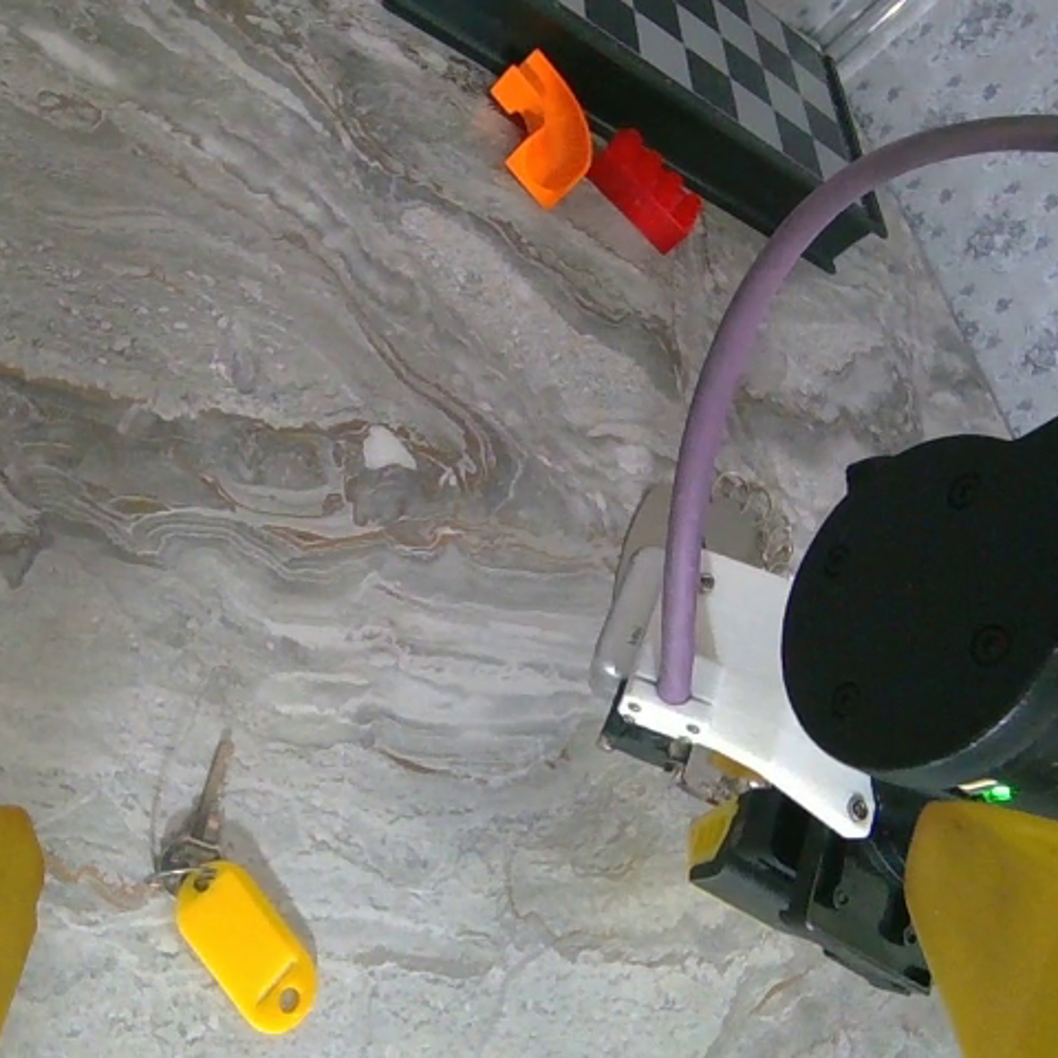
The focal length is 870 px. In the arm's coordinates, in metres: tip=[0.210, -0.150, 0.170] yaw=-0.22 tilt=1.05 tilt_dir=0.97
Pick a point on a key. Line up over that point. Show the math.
Key: at (206, 812)
Spot straight below the gripper: (114, 925)
Error right in the image ≈ 0.019 m
Error up in the image ≈ 0.029 m
Image right, in the arm's axes = (cos(yaw), sin(yaw)) = (cos(-0.22), sin(-0.22)) = (0.976, -0.218)
Image up, in the arm's axes = (-sin(yaw), cos(yaw)) = (0.218, 0.976)
Move = error right × image right + error up × image up = 0.019 × (0.976, -0.218) + 0.029 × (0.218, 0.976) = (0.025, 0.024) m
New position = tip + move = (0.210, -0.150) + (0.025, 0.024) = (0.235, -0.126) m
Distance to move = √(0.025² + 0.024²) = 0.035 m
Lined up before the move (within 0.02 m)? 0.035 ≥ 0.02, so no
